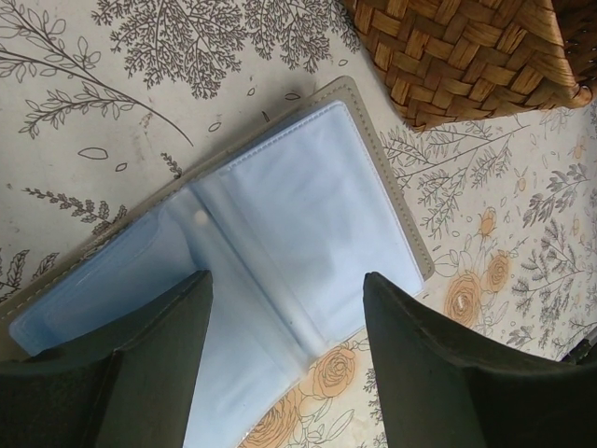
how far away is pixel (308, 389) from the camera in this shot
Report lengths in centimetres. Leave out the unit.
18.9
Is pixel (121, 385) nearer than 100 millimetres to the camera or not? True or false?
True.
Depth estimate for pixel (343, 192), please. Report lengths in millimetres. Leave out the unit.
172
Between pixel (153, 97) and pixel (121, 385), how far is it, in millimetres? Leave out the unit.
100
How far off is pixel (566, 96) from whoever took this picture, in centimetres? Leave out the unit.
14.5
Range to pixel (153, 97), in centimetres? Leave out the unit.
13.8
